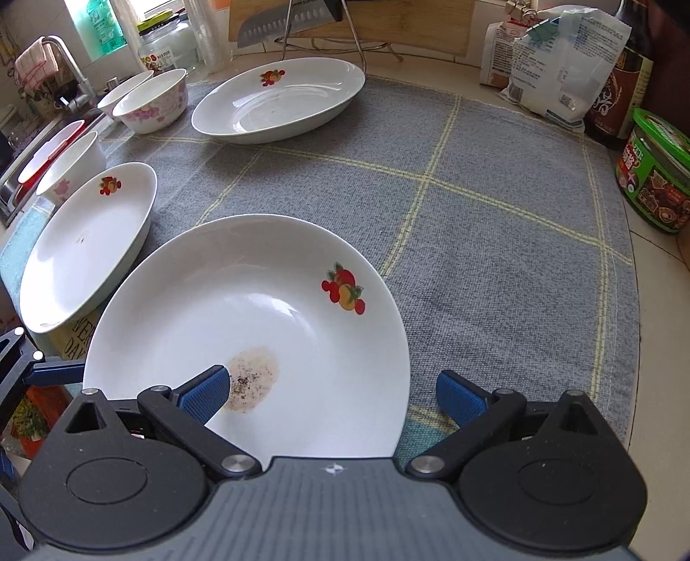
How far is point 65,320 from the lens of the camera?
0.555ft

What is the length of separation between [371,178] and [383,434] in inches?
7.18

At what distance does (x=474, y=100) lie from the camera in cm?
27.7

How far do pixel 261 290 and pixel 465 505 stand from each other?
0.532ft

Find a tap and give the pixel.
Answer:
(73, 60)

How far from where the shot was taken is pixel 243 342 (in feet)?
0.569

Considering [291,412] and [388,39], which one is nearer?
[291,412]

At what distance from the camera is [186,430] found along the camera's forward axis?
0.066m

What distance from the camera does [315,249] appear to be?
0.564 ft

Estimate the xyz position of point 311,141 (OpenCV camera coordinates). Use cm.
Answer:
(-2.1, -14.0, 26.6)

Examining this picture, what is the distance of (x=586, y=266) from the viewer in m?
0.171

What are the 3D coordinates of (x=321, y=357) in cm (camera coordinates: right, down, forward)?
(-0.6, 3.1, 16.3)

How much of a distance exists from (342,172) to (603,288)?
0.213 meters

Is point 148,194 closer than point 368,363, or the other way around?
point 368,363

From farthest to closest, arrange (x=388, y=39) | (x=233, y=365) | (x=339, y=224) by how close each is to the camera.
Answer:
(x=388, y=39)
(x=339, y=224)
(x=233, y=365)

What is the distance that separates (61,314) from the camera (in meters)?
0.203

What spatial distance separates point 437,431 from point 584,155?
0.299 metres

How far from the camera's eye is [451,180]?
0.220 metres
